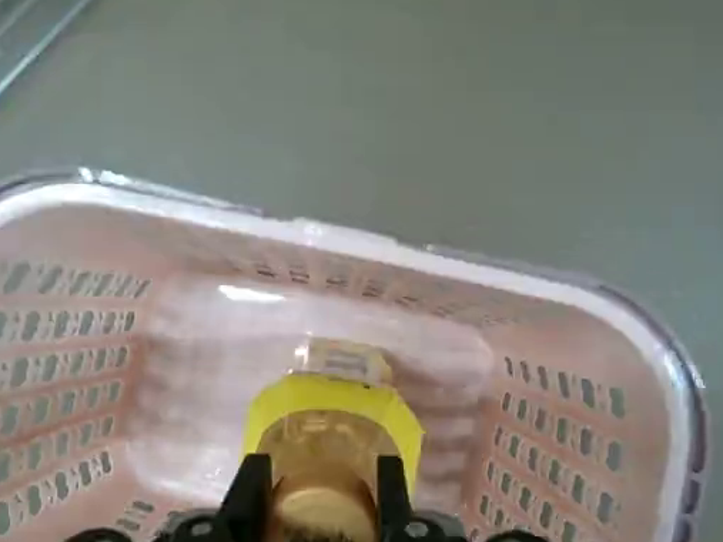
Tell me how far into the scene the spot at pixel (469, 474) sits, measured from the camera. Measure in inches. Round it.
14in
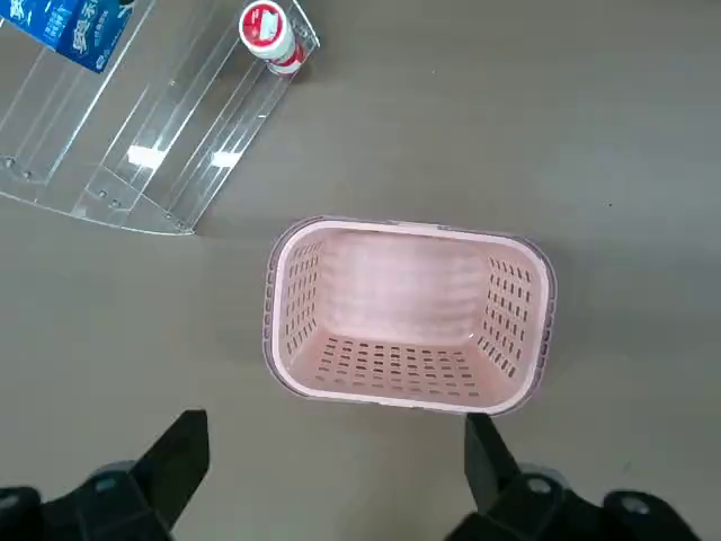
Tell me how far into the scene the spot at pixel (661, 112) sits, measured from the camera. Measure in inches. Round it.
23in
